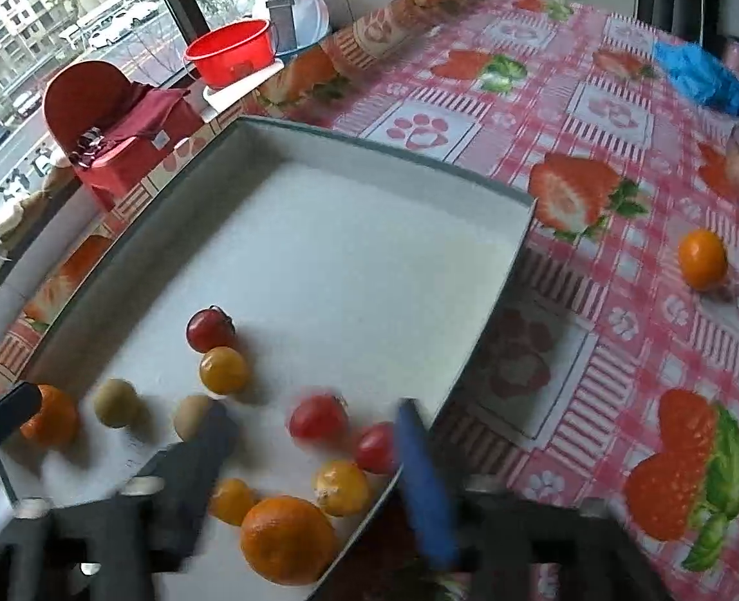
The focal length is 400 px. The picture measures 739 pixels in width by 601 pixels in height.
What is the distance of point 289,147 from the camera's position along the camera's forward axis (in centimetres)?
25.1

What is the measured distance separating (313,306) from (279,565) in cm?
12.6

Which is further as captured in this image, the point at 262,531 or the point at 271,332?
the point at 271,332

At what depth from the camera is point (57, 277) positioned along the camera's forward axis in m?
0.21

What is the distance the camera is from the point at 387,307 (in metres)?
0.20

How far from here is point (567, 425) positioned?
0.16m

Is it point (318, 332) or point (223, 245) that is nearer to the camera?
point (318, 332)

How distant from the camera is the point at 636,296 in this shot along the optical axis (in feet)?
0.59

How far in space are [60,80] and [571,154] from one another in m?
1.30

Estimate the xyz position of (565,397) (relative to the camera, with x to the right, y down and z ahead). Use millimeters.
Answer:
(91, 43, 163)

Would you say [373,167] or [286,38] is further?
[286,38]

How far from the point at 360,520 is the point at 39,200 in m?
1.44

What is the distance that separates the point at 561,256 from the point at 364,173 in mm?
125

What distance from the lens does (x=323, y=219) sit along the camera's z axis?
0.761 feet

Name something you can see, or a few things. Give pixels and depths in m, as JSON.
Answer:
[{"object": "worktop", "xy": [611, 321], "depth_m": 0.177}]

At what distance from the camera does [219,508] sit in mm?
138

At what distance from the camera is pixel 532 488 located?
0.14 m

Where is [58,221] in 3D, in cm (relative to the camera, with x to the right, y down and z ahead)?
(-104.9, -28.4, 103.1)
